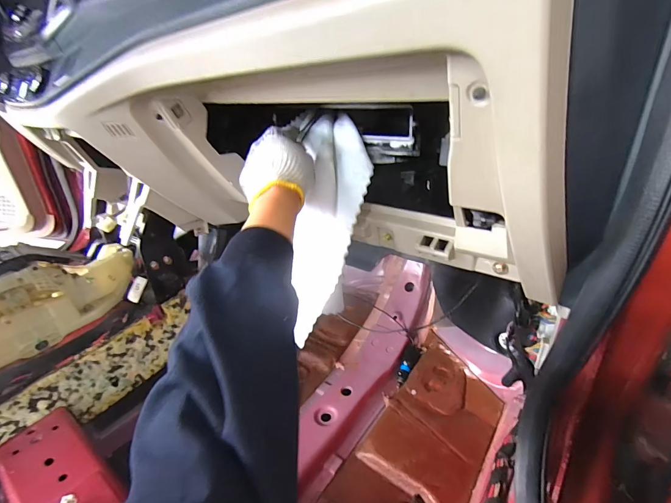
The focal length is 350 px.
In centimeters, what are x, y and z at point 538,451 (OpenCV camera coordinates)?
(24.9, 24.6, 42.6)

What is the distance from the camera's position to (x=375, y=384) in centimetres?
71.5

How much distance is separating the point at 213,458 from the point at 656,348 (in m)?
0.43

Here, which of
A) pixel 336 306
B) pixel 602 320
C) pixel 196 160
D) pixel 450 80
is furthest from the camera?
pixel 336 306

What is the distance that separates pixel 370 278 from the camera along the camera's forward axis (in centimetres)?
94.1

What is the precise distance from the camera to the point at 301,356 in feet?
2.62

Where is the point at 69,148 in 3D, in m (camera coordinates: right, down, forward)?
(-0.509, -0.197, 0.660)

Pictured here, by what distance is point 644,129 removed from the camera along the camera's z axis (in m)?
0.27

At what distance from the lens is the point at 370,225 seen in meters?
0.51

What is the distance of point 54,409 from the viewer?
0.55 meters

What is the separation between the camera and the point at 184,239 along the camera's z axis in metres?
0.75

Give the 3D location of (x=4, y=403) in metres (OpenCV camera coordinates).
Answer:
(-0.491, 0.225, 0.513)

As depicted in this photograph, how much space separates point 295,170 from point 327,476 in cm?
49.4

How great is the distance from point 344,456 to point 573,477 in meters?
0.34

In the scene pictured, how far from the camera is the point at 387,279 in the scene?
0.90m

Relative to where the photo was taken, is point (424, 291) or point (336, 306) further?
point (424, 291)

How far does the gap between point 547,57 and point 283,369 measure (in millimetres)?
256

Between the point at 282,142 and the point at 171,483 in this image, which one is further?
the point at 282,142

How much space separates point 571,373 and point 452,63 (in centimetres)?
34.8

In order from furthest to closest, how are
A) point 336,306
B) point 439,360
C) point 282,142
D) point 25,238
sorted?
point 25,238 → point 439,360 → point 336,306 → point 282,142

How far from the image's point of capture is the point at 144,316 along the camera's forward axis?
658 mm

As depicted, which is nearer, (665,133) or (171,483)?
(171,483)

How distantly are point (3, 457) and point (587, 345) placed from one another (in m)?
0.75
